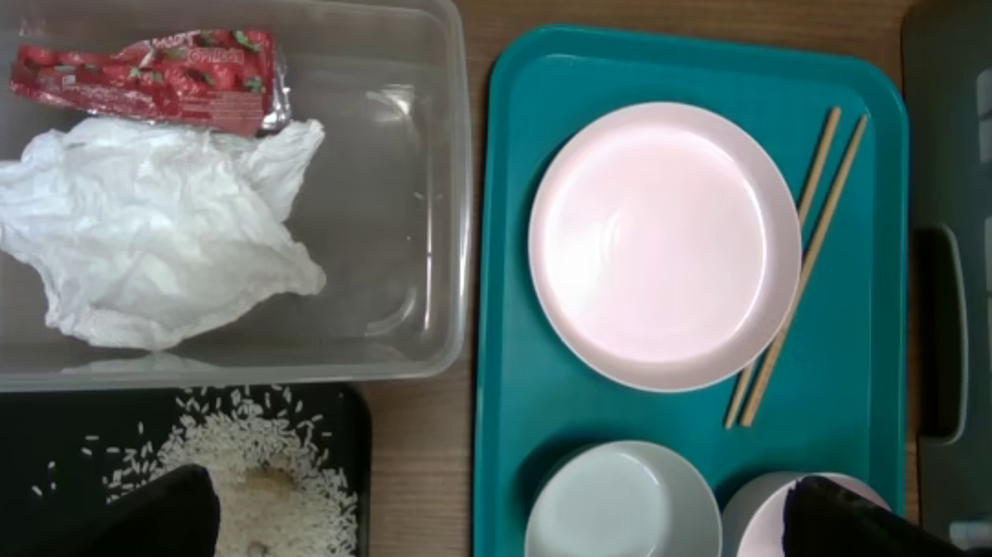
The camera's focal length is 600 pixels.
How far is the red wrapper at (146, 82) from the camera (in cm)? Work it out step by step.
Actual span ≈ 13.1 cm
Edge pixels: (11, 82), (279, 82)
Apparent span = 279 − 11 = 268 px
Distance = focal length × actual span / apparent span = 600 × 13.1 / 268 = 29.3 cm
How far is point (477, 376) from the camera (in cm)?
37.5
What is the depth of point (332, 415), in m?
0.365
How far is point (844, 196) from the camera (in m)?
0.429
